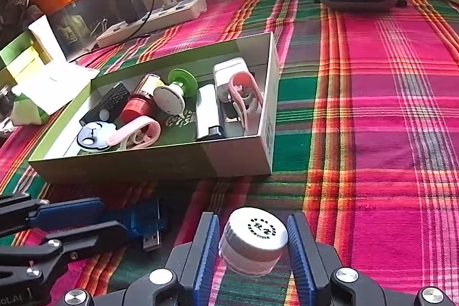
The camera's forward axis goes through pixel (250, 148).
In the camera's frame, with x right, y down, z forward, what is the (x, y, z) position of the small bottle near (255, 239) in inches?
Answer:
0.1, 1.4, 4.3
